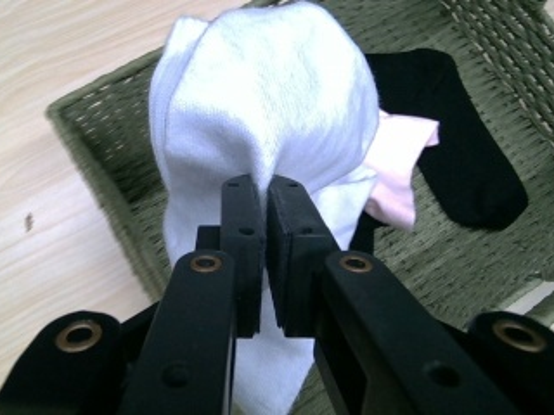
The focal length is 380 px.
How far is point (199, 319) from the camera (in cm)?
6.0
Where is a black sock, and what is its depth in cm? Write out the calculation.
Pixel: (454, 137)
Edge pixels: (400, 52), (498, 229)
Span in the image = √((498 − 400)² + (229 − 52)²) = 202 px
Physical span ≈ 18.7 cm
Depth = focal length × physical span ÷ span in the image = 380 × 18.7 ÷ 202 = 35.2 cm
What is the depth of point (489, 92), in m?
0.364
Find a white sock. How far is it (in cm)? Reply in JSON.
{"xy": [265, 111], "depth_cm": 11.3}
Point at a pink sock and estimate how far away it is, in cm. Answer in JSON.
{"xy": [397, 163], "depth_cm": 32.5}
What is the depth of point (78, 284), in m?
0.313
